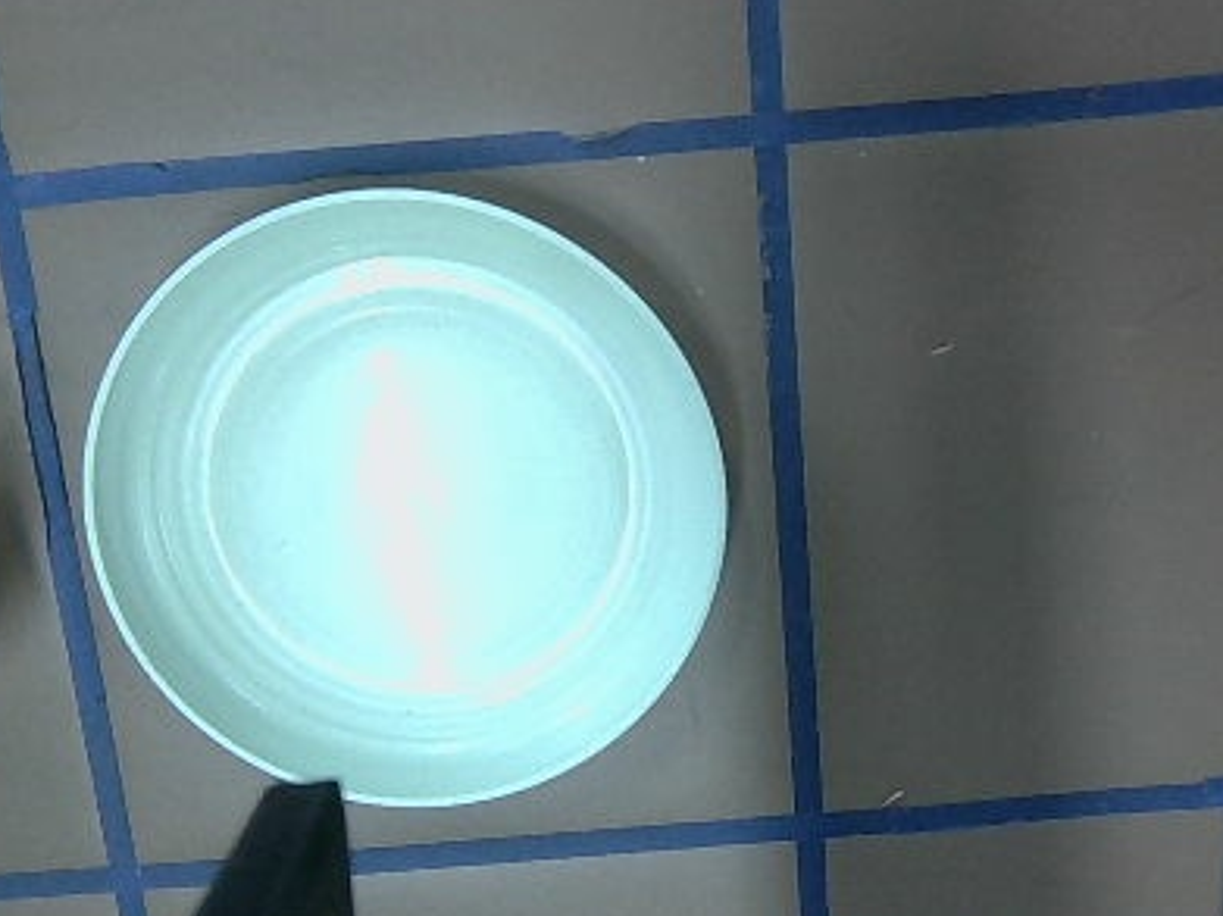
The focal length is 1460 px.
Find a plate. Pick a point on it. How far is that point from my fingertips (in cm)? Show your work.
Where the fingertips would meet: pixel (787, 807), depth ≈ 15.9 cm
Plate: pixel (157, 489), depth ≈ 46.0 cm
Forward = object depth - fingertip depth = 46.0 - 15.9 = 30.1 cm
Right of the fingertips ≈ -17.6 cm
Down from the fingertips ≈ -2.7 cm
Distance = √(forward² + right² + down²) = √(30.1² + (-17.6)² + (-2.7)²) = 35.0 cm
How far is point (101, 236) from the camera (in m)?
0.455
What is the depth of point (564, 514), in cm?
47.1
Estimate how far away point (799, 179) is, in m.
0.453
